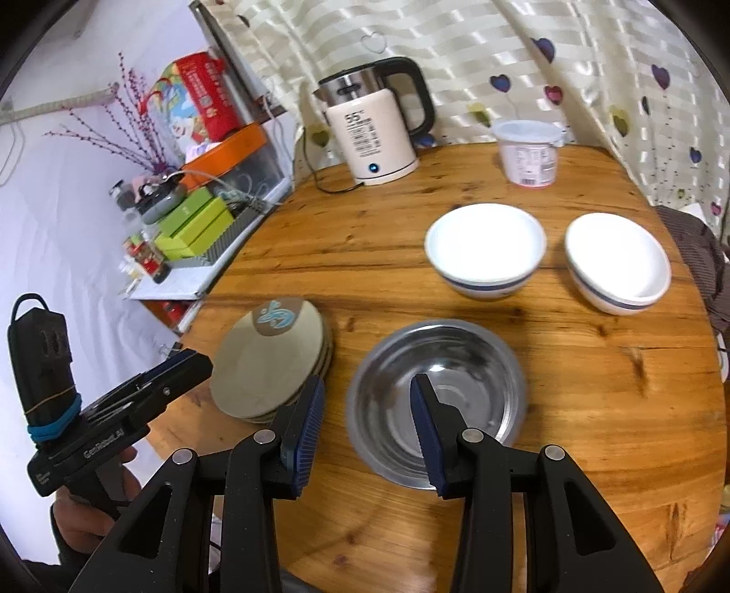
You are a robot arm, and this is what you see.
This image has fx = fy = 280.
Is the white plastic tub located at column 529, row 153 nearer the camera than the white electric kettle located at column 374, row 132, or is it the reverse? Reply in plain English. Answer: That would be the white plastic tub.
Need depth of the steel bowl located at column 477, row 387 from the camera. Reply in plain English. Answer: Around 206 mm.
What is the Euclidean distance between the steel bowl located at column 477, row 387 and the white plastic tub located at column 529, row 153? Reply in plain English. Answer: Roughly 333 mm.
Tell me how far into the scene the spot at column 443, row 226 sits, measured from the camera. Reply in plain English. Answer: Depth: 263 mm.
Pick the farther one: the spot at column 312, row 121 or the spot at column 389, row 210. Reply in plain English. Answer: The spot at column 312, row 121 is farther.
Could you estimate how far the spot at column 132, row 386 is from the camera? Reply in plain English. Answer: About 167 mm.
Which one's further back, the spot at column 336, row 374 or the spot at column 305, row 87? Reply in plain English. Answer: The spot at column 305, row 87, it's more distant.
